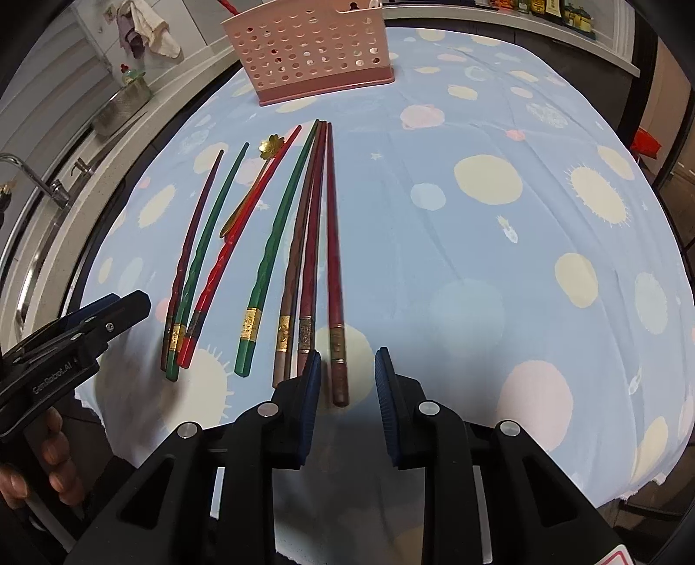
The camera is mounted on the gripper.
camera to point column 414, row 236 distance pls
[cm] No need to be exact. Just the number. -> 15
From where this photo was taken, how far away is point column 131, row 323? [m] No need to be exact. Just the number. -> 0.13
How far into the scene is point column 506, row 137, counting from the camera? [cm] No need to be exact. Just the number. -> 17
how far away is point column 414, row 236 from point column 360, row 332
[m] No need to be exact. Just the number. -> 0.06
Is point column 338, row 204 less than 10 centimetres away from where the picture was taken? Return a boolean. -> false
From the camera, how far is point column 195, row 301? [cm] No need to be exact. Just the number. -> 17
